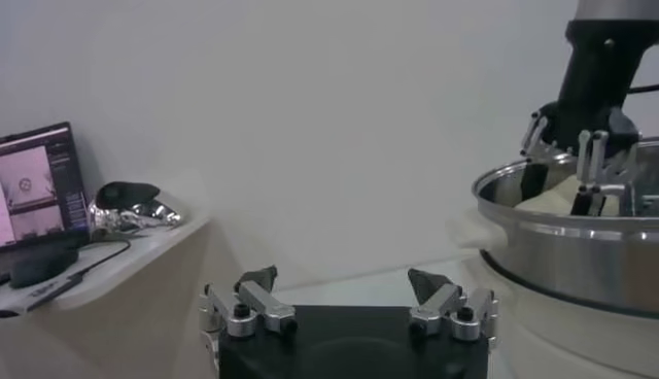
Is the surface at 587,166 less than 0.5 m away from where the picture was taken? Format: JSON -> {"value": true}
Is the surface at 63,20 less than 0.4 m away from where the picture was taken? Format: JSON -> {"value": false}
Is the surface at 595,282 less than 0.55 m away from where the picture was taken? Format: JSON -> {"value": true}
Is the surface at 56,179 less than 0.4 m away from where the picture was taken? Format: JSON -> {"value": false}
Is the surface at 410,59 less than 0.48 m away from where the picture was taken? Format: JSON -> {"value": false}
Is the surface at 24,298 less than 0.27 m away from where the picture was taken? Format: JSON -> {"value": false}
